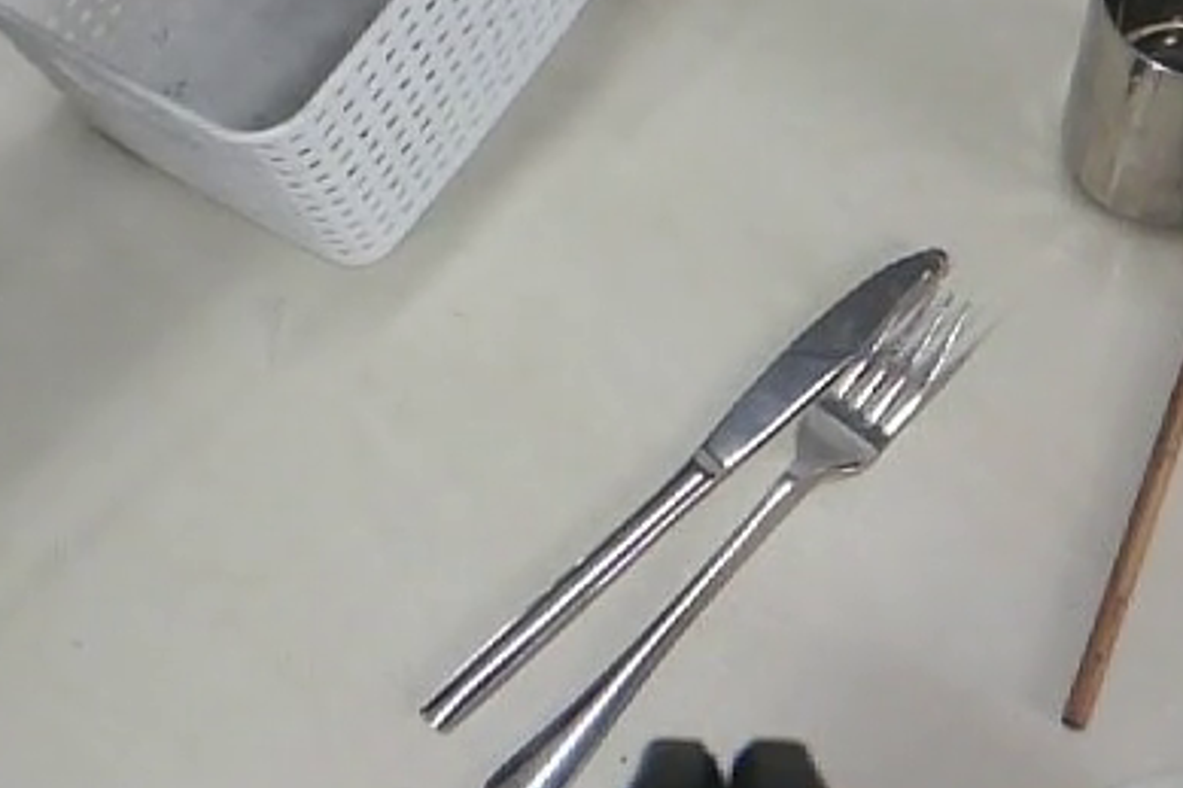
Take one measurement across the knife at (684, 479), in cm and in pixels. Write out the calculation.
Actual size ≈ 20.9 cm
Edges: (427, 716), (934, 250)
Size in pixels = √((934 − 427)² + (716 − 250)²) = 689 px
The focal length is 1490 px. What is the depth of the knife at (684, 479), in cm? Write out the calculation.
Distance from the camera = focal length × actual size / size in pixels = 1490 × 20.9 / 689 = 45.2 cm
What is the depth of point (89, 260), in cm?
50.4
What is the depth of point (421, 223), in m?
0.497
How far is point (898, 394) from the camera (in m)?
0.454
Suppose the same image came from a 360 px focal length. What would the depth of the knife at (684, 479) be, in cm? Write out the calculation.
Distance from the camera = focal length × actual size / size in pixels = 360 × 20.9 / 689 = 10.9 cm
